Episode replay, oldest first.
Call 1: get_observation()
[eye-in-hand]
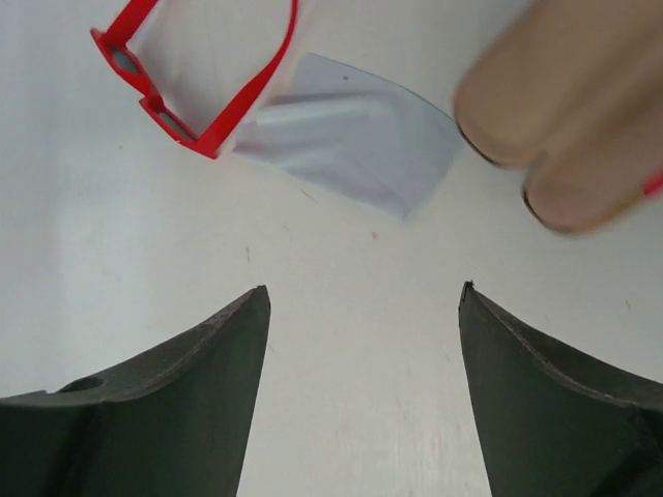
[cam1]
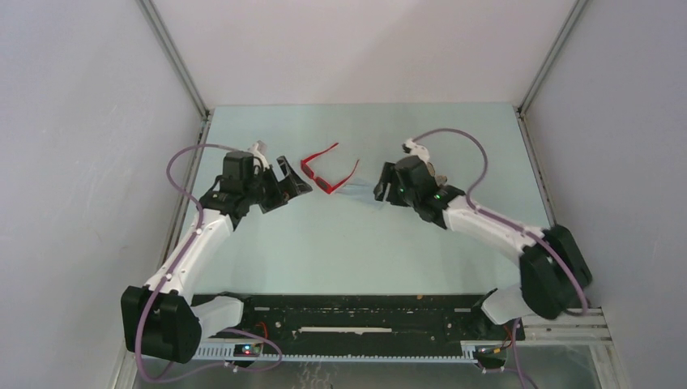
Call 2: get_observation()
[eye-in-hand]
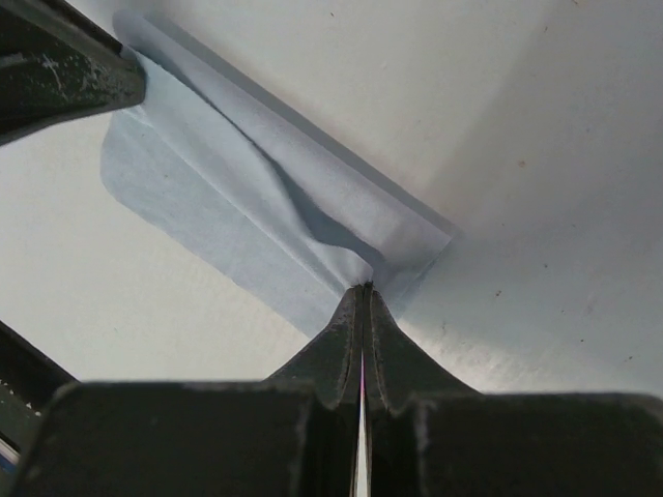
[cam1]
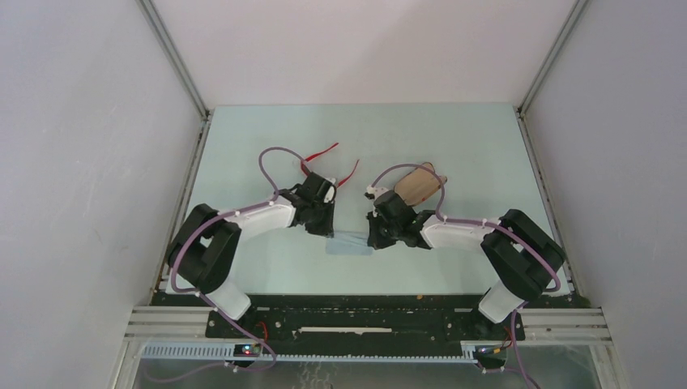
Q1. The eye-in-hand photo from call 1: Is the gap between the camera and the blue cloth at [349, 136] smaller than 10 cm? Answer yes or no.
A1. No.

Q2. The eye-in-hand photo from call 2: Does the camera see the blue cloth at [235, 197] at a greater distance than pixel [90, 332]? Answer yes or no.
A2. No.

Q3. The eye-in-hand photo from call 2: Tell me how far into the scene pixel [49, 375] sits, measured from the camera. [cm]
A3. Around 25.8 cm.

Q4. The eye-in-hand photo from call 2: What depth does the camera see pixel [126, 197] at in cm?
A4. 19.2 cm, roughly.

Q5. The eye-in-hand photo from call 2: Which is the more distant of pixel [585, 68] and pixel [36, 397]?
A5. Pixel [36, 397] is the farther one.

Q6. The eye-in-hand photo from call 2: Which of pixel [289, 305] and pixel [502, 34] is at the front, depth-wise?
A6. Pixel [502, 34], it seems.

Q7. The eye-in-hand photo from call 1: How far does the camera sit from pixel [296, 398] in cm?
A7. 31.4 cm, roughly.

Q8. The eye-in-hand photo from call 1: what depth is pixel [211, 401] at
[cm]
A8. Roughly 9.6 cm from the viewpoint.

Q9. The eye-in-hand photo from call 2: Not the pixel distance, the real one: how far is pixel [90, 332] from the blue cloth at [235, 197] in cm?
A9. That's roughly 11.9 cm.

